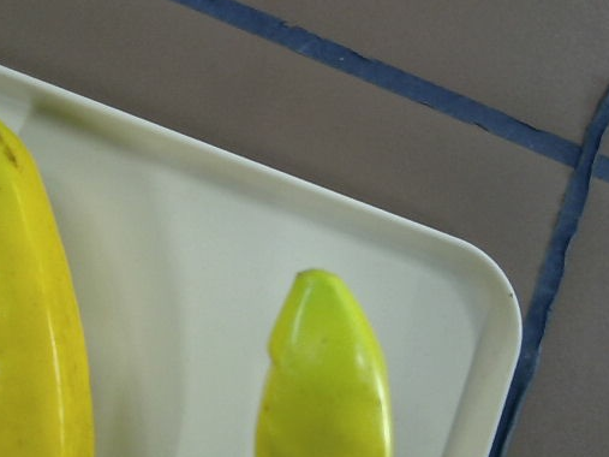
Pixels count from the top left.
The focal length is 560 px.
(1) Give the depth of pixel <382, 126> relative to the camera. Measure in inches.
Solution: Looks like 8.8 inches.
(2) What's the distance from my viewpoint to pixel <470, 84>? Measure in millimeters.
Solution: Roughly 229 millimeters.
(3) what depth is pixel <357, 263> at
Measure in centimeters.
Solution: Its depth is about 21.6 centimeters.
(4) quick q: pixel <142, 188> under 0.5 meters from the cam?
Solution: yep
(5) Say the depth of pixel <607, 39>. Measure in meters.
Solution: It's about 0.239 meters away.
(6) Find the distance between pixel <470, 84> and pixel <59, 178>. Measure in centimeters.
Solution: They're about 16.5 centimeters apart.
